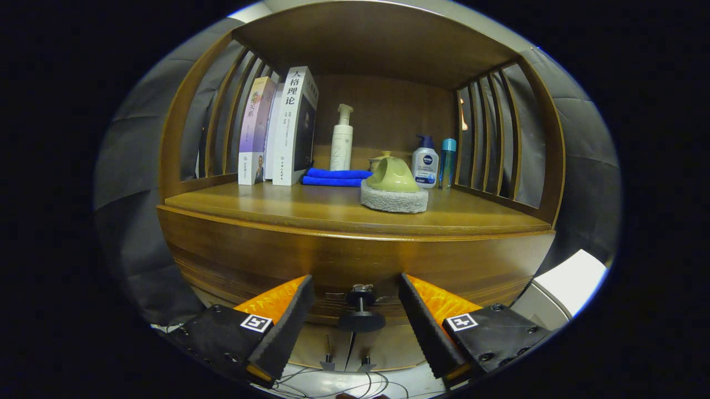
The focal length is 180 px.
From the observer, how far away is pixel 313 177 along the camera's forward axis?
0.303 meters

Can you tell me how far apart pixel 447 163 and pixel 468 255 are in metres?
0.317

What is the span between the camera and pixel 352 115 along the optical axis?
432mm

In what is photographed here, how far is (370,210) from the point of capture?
174 millimetres

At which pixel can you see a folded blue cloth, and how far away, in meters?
[335, 174], 0.313 meters

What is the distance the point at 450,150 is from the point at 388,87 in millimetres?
278

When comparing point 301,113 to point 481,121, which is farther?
point 481,121

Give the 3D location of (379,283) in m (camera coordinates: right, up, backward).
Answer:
(0.017, -0.074, -0.140)

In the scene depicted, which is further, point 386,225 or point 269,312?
point 386,225

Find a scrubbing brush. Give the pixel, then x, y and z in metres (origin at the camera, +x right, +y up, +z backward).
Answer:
[393,191], at (0.033, 0.017, -0.171)

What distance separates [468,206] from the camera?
229mm

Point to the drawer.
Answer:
(233,257)

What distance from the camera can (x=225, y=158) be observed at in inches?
10.19

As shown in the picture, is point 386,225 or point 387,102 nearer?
point 386,225

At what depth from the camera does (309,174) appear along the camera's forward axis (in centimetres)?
30.4

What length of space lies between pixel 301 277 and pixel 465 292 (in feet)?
0.543

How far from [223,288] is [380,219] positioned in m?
0.197

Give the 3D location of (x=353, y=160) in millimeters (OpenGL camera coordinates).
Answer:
(-14, 140, -463)

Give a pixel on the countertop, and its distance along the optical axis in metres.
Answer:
(310, 210), 0.159 metres

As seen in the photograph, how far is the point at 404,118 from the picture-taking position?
0.437 meters

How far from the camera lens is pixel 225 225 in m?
0.127
